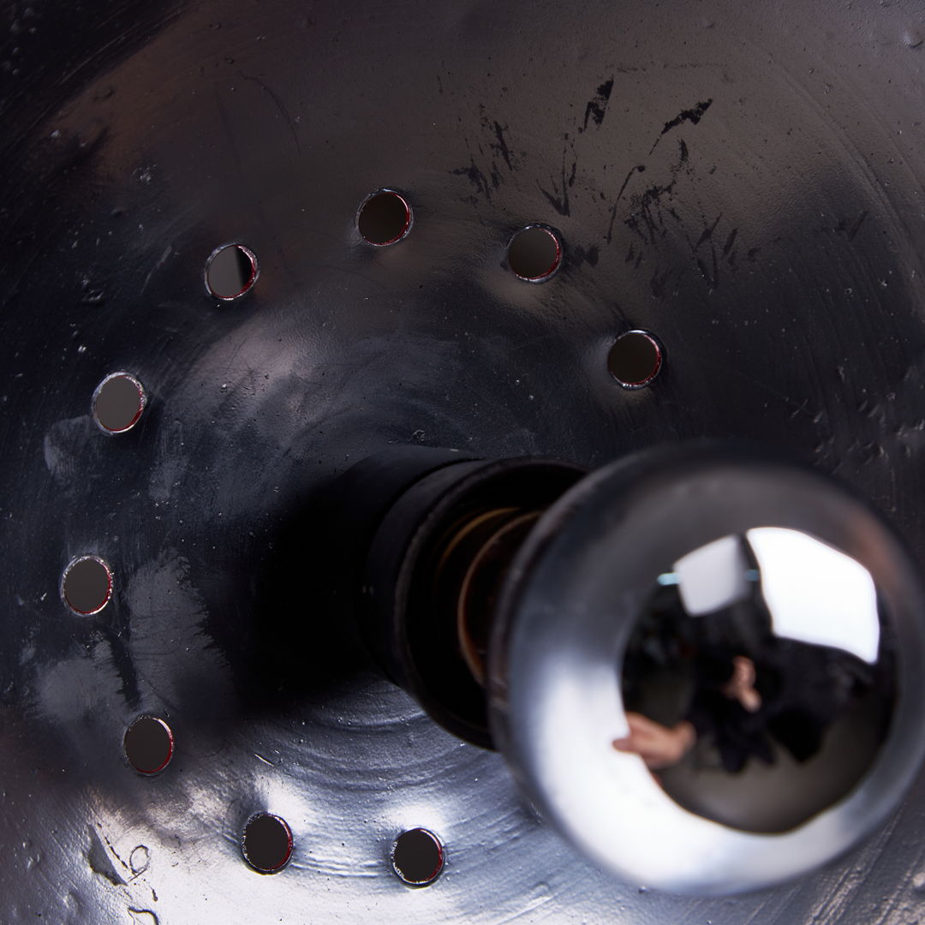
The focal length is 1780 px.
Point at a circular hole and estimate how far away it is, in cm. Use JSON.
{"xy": [118, 402], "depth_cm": 31.3}
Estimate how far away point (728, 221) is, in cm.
33.6
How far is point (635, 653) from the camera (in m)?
0.246
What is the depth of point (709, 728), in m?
0.245
